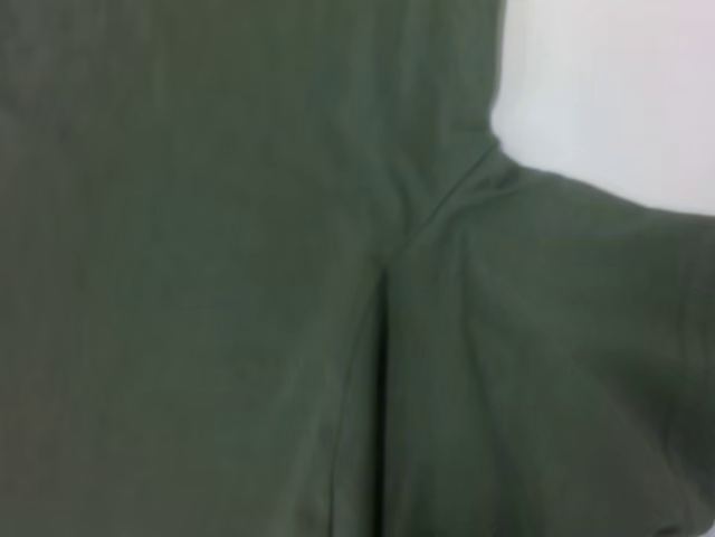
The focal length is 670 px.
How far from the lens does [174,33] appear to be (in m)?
0.304

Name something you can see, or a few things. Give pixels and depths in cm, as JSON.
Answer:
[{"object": "shirt fabric", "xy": [223, 279], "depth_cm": 25.0}]

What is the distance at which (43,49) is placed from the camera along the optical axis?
0.322m

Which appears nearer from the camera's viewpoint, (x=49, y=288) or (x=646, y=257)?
(x=646, y=257)

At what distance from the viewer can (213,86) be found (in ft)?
0.937

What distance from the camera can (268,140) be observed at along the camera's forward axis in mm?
268

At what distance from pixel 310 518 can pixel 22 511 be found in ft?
0.346

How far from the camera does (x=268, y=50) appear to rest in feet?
0.936

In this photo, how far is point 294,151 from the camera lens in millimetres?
263

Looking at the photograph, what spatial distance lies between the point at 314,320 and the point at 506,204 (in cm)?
7.9

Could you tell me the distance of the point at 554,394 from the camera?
0.684 ft

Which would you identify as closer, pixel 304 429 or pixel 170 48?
pixel 304 429

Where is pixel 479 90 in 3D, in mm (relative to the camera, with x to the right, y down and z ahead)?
(44, -68, 257)

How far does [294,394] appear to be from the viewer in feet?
0.746

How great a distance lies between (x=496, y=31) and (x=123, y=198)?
0.530 feet

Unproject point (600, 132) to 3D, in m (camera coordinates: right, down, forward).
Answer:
(0.083, -0.048, 0.239)

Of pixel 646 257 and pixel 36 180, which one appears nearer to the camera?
pixel 646 257

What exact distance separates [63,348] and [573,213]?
7.55 inches
